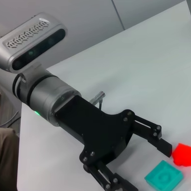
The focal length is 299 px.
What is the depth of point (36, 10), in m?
0.808
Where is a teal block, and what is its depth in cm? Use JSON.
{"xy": [163, 176], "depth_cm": 35.1}
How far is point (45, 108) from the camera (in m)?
0.394
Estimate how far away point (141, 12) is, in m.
0.875
